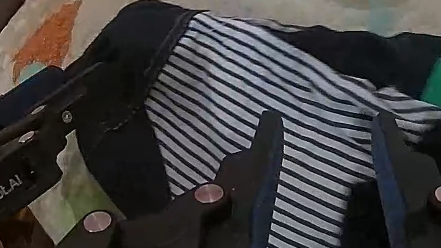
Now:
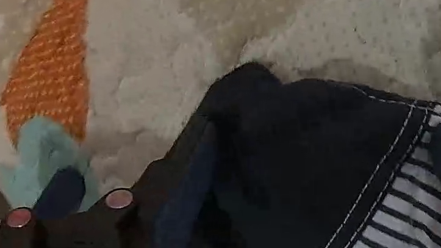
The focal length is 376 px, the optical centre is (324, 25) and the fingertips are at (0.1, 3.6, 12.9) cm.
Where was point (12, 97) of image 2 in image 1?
[21, 55]
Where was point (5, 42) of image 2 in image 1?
[25, 29]
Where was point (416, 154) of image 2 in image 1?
[187, 33]
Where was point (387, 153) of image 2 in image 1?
[169, 33]
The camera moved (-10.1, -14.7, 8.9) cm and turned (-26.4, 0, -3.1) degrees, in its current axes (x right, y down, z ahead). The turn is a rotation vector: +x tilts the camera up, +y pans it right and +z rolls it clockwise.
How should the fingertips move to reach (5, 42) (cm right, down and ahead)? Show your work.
In image 1: (25, 29)
Lens distortion: large, but it mostly cancels out here
Corrected for the turn = (25, 29) rotated by (26.4, 0, 3.1) degrees = (-6, -176)
Disparity in y = -176 - 42 = -218 px
Pixels from centre = -176 - 25 = -201 px
Depth = (focal length × move down - pixels from centre × move ahead) / disparity = (376 × (-14.7) - (-201) × 8.9) / (-218) = (-5527.2 - (-1788.9)) / (-218) = -3738.3 / (-218) = 17.1 cm
Right of the camera ≈ -19.9 cm
Down from the camera ≈ 1.1 cm
Offset = (right, down, depth) - fingertips = (-19.9, 1.1, 17.1) - (0.1, 3.6, 12.9) = (-20.0, -2.5, 4.2) cm
Between the fingers? no
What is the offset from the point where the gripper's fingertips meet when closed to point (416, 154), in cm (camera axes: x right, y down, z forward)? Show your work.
In image 1: (187, 33)
Lens distortion: large, but it mostly cancels out here
Corrected for the turn = (187, 33) rotated by (26.4, 0, 3.1) degrees = (177, -161)
Disparity in y = -161 - 154 = -315 px
Pixels from centre = -161 - 25 = -186 px
Depth = (focal length × move down - pixels from centre × move ahead) / disparity = (376 × (-14.7) - (-186) × 8.9) / (-315) = (-5527.2 - (-1655.4)) / (-315) = -3871.8 / (-315) = 12.3 cm
Right of the camera ≈ 3.2 cm
Down from the camera ≈ 4.5 cm
Offset = (right, down, depth) - fingertips = (3.2, 4.5, 12.3) - (0.1, 3.6, 12.9) = (3.1, 0.9, -0.6) cm
Between the fingers? maybe
